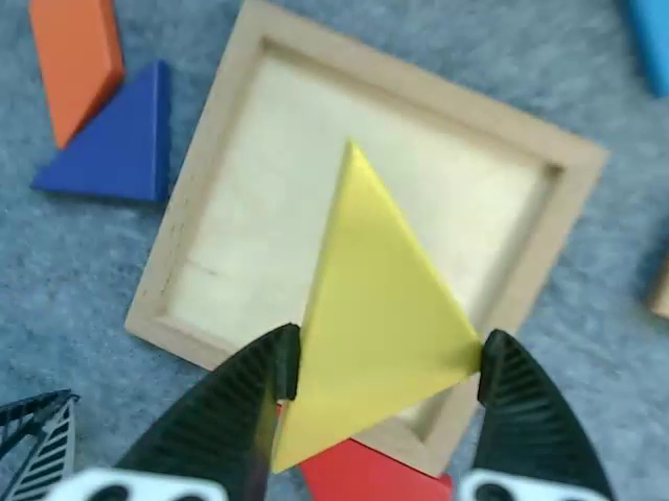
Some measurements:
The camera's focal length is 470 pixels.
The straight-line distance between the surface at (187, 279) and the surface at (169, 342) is two centimetres.
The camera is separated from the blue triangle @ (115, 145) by sixteen centimetres.
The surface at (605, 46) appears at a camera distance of fifteen centimetres.
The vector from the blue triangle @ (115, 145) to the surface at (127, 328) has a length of six centimetres.
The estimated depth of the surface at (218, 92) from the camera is fifteen centimetres.
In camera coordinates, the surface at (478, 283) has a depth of sixteen centimetres.
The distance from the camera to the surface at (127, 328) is seventeen centimetres.
